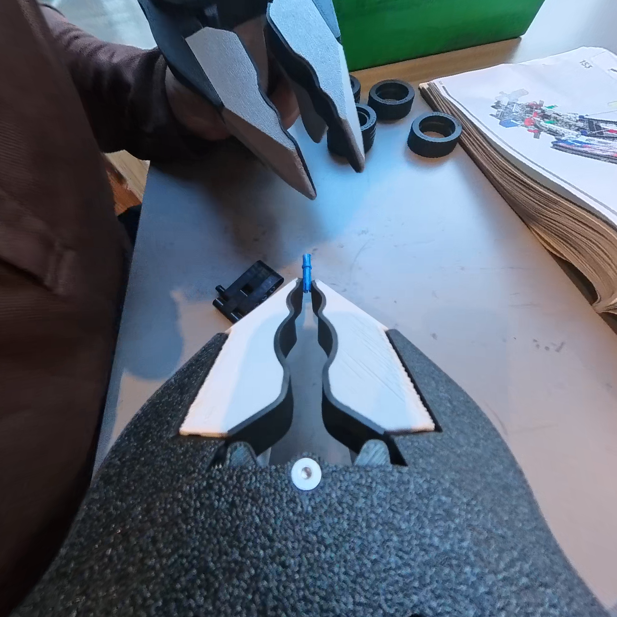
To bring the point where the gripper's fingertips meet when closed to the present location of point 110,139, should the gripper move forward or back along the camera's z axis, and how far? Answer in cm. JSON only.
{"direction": "forward", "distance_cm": 9.6}

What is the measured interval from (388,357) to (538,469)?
0.124m

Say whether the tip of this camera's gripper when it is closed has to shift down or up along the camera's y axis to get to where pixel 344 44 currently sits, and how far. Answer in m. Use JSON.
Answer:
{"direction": "up", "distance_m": 0.258}

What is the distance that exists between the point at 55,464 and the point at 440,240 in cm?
25.5

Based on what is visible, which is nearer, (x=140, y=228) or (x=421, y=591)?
(x=421, y=591)

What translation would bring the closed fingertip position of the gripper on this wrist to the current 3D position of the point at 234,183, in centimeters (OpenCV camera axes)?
(-6.6, -9.9, 8.1)

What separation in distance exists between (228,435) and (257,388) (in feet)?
0.049

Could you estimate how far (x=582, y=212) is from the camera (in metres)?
0.158

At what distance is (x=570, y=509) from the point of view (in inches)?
4.97

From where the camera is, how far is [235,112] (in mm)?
134

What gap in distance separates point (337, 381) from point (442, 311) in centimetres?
12.6

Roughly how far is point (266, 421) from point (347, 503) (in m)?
0.028

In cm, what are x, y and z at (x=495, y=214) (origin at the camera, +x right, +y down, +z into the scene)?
(14.5, -7.3, 20.1)

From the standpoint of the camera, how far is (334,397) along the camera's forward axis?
7.2 cm

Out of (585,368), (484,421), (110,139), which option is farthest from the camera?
(110,139)

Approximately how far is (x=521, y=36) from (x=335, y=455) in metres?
0.482

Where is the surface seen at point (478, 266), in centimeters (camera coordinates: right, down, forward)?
(12.0, -3.0, 18.4)

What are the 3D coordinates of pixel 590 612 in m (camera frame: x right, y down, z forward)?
(0.043, 0.046, 0.039)

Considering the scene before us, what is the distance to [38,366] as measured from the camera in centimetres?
11.2

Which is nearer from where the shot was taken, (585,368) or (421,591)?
(421,591)

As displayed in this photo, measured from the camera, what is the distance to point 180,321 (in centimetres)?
18.1

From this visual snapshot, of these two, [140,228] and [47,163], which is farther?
[140,228]

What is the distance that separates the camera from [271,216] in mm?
215

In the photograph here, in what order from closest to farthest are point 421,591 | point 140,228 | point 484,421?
point 421,591 → point 484,421 → point 140,228

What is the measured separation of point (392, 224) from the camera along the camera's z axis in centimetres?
20.4

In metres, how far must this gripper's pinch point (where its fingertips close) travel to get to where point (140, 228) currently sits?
0.166

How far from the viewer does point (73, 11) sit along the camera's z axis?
87.98 inches
